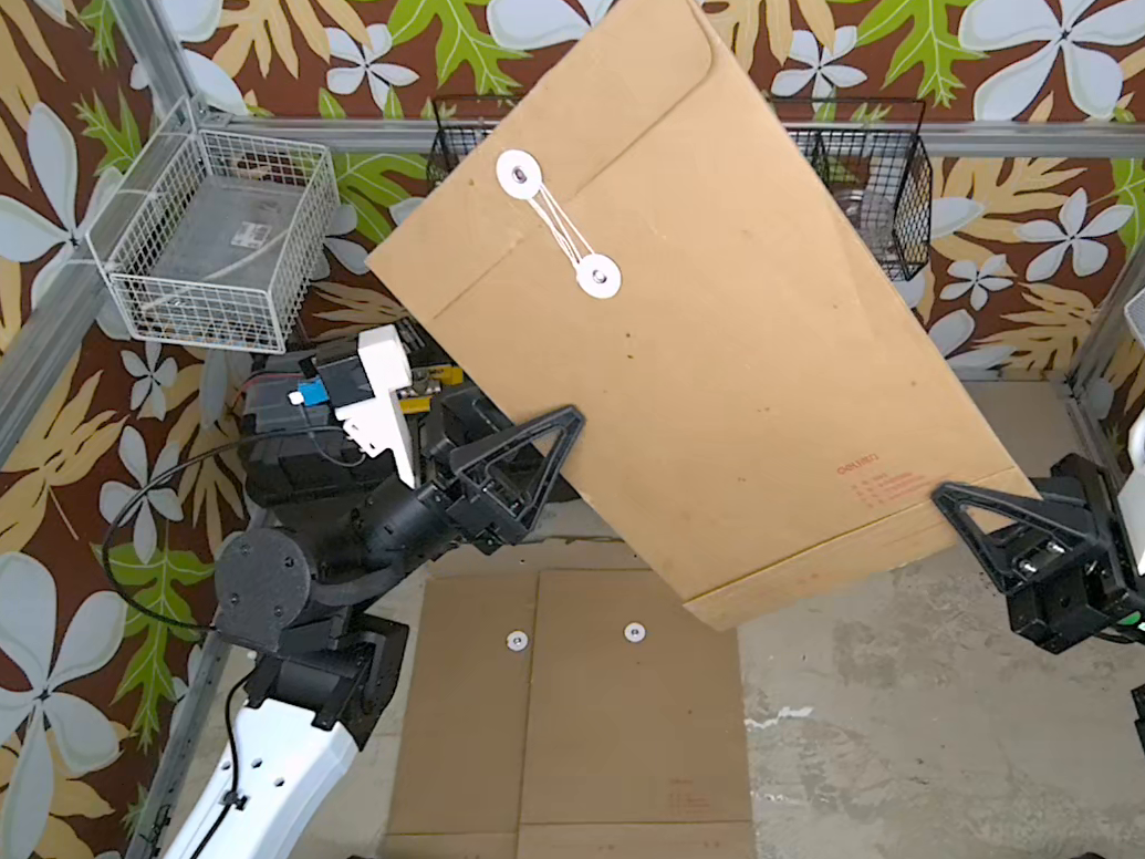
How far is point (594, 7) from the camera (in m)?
0.848
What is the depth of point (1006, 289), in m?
1.147
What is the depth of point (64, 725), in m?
0.745
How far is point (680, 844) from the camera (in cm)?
81.2
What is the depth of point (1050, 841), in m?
0.823
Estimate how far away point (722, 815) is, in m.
0.840
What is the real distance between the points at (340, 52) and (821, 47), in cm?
52.6
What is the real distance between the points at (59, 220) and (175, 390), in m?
0.223
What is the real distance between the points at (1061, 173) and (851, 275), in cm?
78.8
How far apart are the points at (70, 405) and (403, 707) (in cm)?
44.8
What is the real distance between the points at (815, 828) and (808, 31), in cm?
84.1
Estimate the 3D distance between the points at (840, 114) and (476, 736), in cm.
81.7
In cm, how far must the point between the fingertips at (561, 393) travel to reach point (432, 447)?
8.6
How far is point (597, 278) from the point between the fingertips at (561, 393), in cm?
10.4
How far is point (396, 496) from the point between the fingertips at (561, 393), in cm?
12.0
